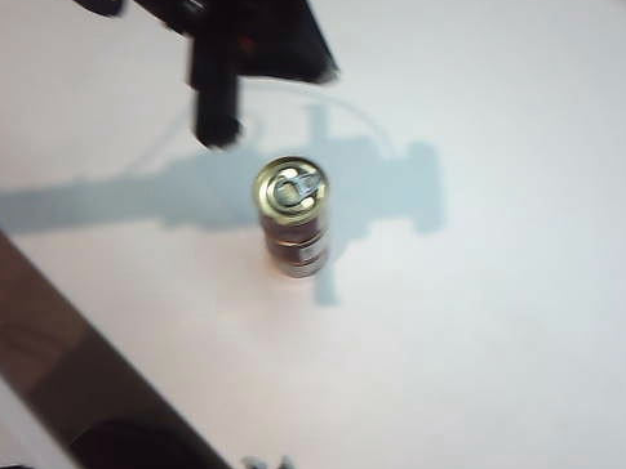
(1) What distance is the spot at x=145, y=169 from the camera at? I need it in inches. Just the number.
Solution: 21.5
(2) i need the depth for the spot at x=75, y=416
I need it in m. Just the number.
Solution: 0.464
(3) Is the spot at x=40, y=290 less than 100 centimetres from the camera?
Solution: Yes.
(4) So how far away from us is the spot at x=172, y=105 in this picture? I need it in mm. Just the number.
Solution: 571
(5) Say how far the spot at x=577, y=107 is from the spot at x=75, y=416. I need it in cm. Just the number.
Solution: 51.6
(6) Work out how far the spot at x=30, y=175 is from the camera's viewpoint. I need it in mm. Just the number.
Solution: 547
